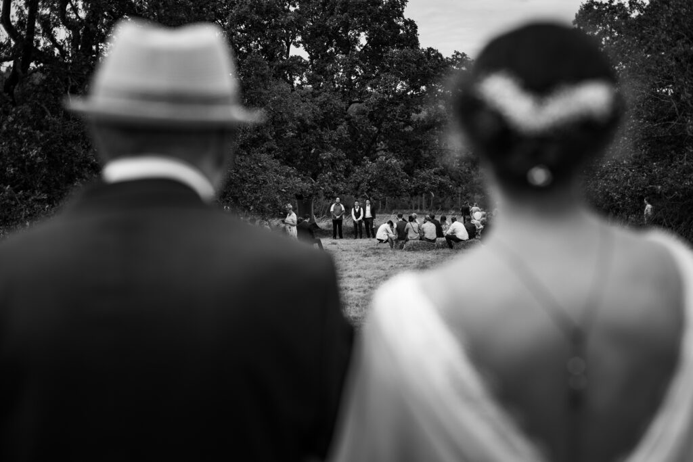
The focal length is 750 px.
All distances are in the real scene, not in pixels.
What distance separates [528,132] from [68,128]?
14047 mm

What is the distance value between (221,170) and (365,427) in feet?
2.35

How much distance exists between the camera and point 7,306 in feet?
5.27

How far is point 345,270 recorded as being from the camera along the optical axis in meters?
18.0

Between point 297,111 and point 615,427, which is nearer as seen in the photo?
point 615,427

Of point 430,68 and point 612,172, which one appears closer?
point 612,172

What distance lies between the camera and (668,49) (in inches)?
563

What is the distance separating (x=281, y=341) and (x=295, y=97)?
23.1m

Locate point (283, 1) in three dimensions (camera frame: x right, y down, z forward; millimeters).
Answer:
(-2363, -8592, 27891)

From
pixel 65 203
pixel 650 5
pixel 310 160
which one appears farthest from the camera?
pixel 310 160

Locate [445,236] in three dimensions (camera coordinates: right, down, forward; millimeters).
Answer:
(3016, 165, 22719)

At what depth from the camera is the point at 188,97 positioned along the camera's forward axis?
1.72 m

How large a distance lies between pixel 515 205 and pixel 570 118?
20 centimetres

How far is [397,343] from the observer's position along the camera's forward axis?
4.77 ft

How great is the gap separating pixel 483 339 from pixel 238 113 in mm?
836

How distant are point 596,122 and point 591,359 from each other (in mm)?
442

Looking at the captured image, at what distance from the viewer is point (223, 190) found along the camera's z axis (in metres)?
17.2

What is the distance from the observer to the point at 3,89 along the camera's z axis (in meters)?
14.5

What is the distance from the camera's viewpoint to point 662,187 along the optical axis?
44.5 ft

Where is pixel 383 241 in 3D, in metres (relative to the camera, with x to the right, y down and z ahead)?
(1.16, 0.32, 23.41)

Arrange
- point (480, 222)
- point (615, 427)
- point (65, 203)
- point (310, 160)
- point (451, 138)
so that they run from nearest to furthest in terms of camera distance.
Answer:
point (615, 427) → point (451, 138) → point (65, 203) → point (480, 222) → point (310, 160)

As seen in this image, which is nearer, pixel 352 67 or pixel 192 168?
pixel 192 168

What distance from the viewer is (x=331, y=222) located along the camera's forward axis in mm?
35844
